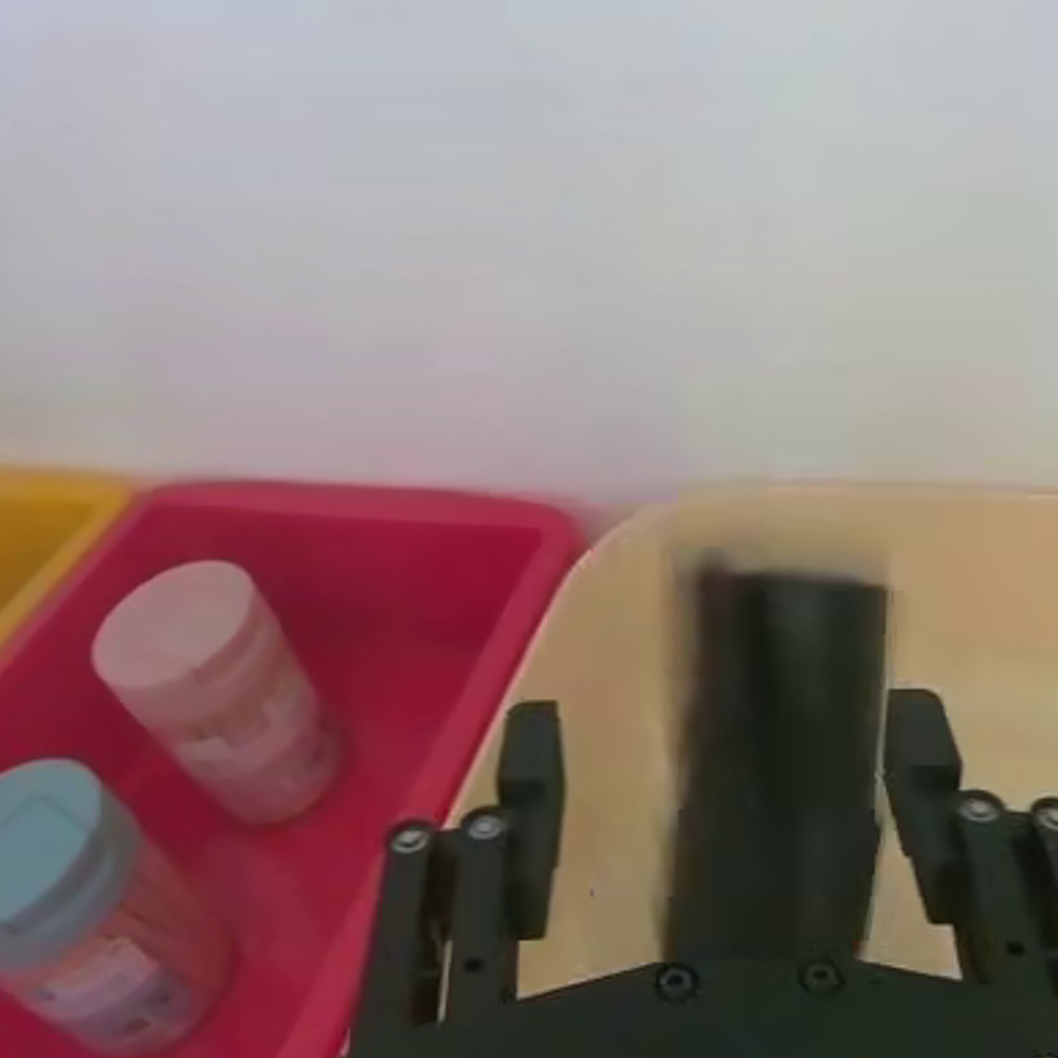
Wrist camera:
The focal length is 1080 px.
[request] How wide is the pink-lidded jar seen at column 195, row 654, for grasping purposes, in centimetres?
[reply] 4.7
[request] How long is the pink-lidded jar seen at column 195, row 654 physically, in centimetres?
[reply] 8.9
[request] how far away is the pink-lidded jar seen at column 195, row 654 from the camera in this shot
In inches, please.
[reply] 12.3
